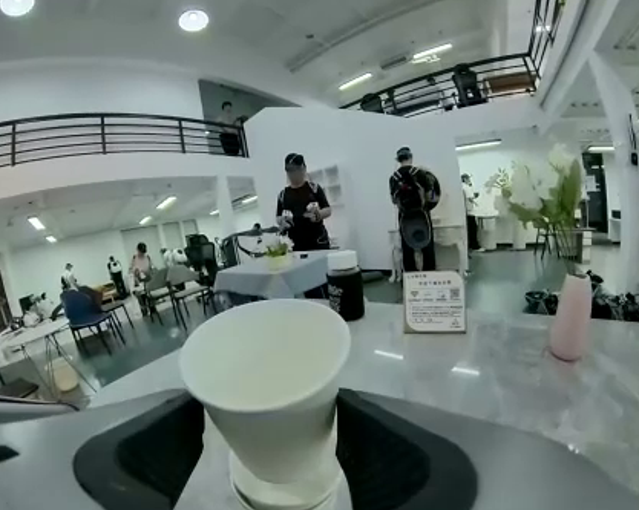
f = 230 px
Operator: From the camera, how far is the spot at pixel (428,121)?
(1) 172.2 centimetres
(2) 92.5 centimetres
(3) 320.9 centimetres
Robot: 3
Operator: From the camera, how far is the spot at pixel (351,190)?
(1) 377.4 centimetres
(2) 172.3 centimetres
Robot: 1
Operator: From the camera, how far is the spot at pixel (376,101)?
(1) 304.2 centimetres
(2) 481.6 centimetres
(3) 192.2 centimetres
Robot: 2
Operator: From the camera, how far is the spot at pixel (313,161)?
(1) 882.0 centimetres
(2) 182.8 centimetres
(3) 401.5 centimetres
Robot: 3
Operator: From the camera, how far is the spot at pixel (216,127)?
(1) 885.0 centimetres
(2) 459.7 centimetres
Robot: 2
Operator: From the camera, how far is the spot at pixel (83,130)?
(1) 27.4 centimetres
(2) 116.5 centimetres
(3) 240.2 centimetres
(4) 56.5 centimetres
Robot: 3
